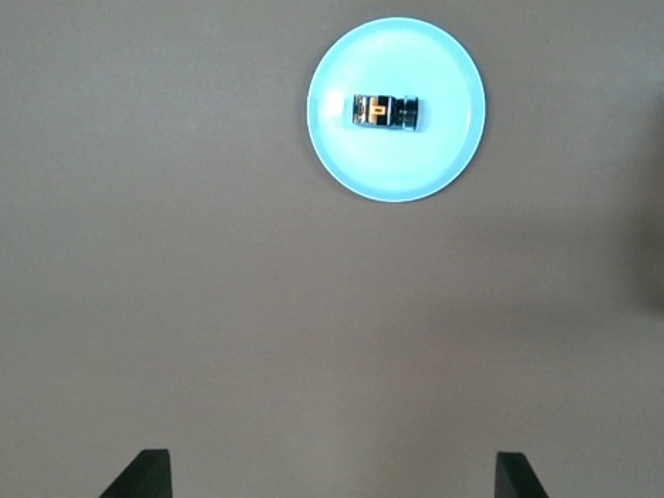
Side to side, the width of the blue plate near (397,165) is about 0.19 m.
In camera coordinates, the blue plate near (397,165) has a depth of 0.60 m.
